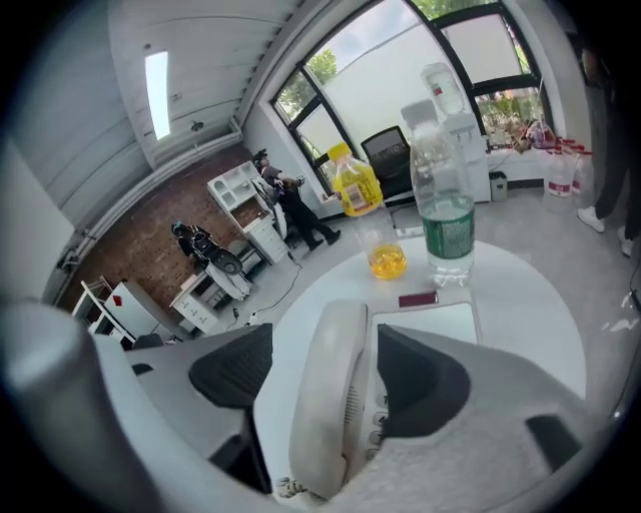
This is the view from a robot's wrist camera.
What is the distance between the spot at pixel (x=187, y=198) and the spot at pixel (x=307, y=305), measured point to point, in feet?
Around 11.1 feet, point to point.
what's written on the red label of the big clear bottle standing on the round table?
the label on that clear bottle is green, not red.
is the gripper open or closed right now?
it's open, with its two dark fingertips spread apart.
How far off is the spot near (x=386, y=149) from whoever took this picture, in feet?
Maybe 4.7 feet.
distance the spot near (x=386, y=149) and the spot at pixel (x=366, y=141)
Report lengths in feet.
0.8 feet or so.
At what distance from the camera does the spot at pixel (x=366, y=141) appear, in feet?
Estimated at 4.9 feet.
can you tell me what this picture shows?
it's a fisheye view from a gripper over a round white table with a desk phone and some bottles, in a room with big windows, a brick wall and a few people in the background.
